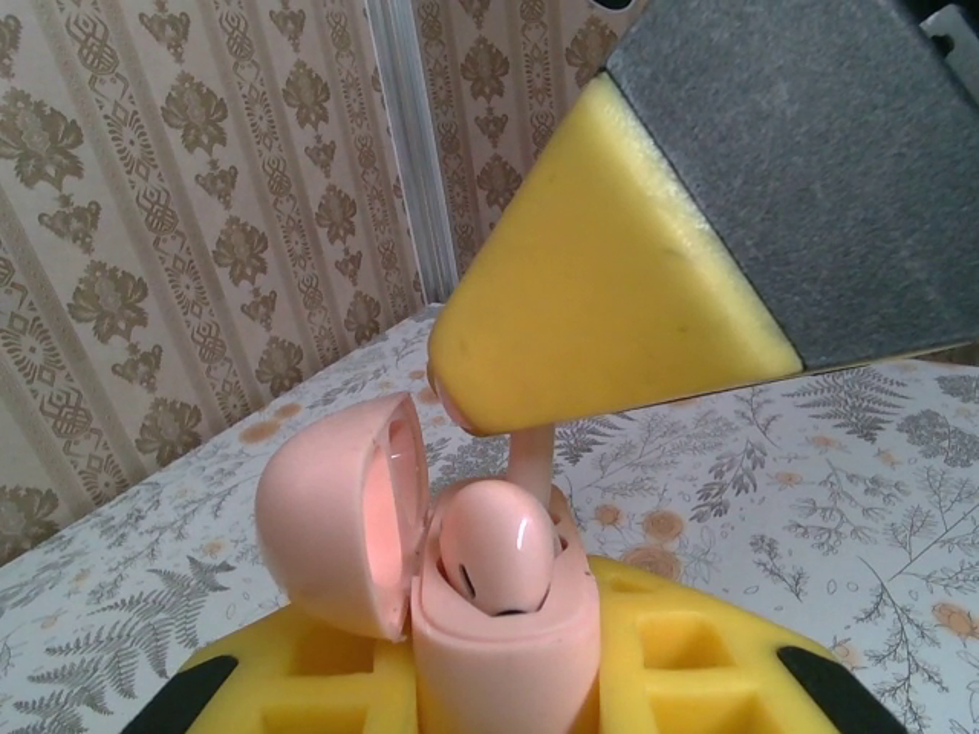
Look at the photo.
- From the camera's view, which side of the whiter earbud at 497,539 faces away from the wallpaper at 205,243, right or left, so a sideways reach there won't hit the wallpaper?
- right
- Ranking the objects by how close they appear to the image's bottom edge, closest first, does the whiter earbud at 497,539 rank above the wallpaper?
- yes
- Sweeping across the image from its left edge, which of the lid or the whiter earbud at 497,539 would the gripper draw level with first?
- the lid
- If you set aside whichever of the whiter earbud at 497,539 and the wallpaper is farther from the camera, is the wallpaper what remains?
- no
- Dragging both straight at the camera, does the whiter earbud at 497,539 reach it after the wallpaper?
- no
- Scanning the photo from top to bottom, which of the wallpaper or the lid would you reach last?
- the lid
